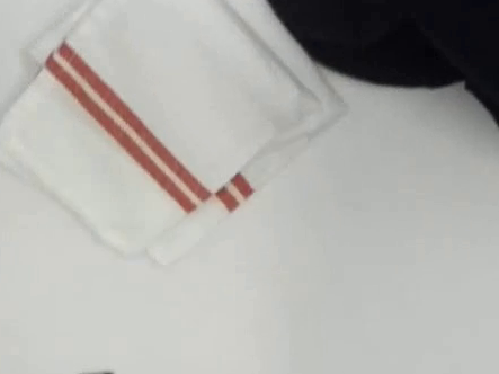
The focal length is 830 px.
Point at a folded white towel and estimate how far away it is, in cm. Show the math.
Pixel: (183, 73)
Opposite edges: (54, 199), (265, 4)
Apparent size = sqrt((265 - 54)^2 + (199 - 4)^2) = 287 px
Real size ≈ 18.6 cm
Distance from the camera = focal length * real size / apparent size = 830 * 18.6 / 287 = 53.8 cm
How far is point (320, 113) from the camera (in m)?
0.53
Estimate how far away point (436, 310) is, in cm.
60.0
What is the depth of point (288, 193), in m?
0.56
